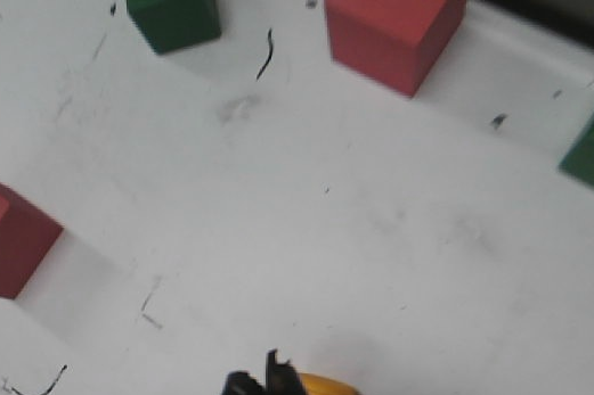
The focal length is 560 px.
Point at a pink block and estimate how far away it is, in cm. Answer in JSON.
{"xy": [391, 40], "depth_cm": 30.7}
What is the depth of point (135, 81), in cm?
40.3
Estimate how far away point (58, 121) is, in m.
0.41
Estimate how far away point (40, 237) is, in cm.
37.6
